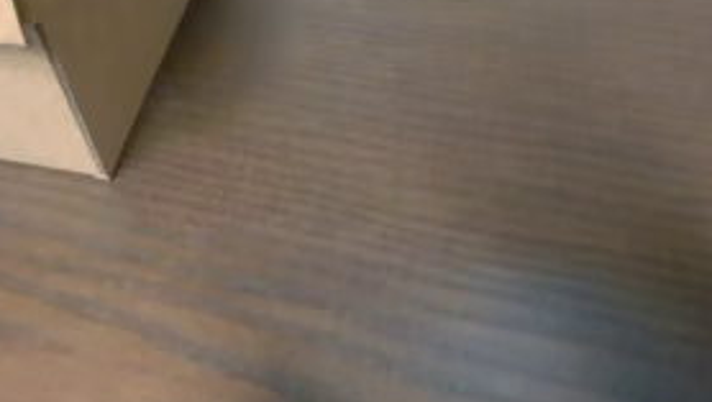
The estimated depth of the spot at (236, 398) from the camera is 20.3 cm.
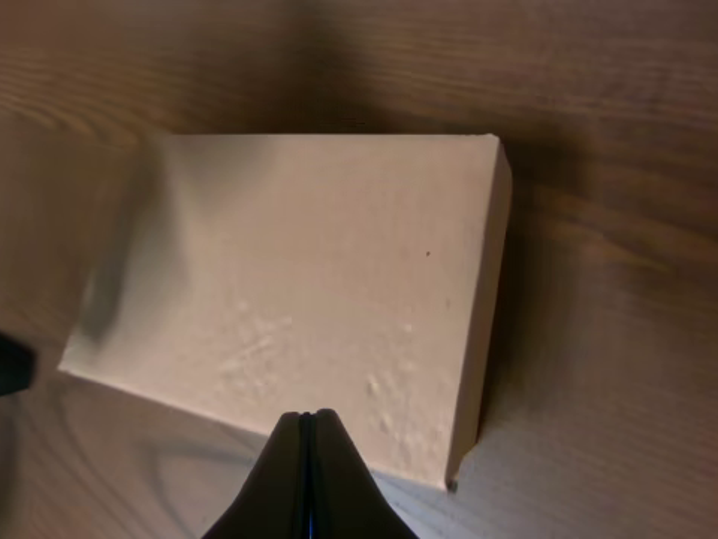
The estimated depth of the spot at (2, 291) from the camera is 42.2 cm.
